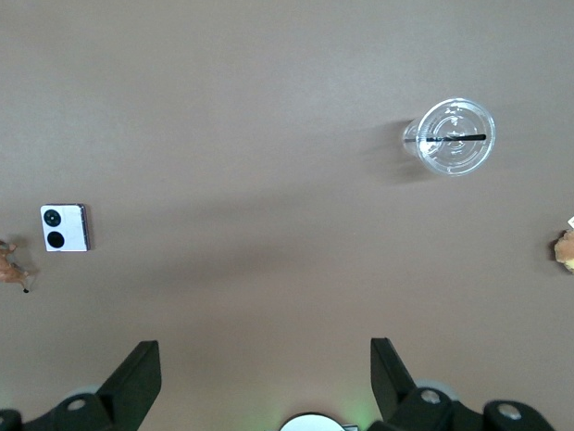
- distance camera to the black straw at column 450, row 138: 0.457 m.
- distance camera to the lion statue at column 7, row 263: 0.638 m.
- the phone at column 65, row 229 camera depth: 0.632 m.
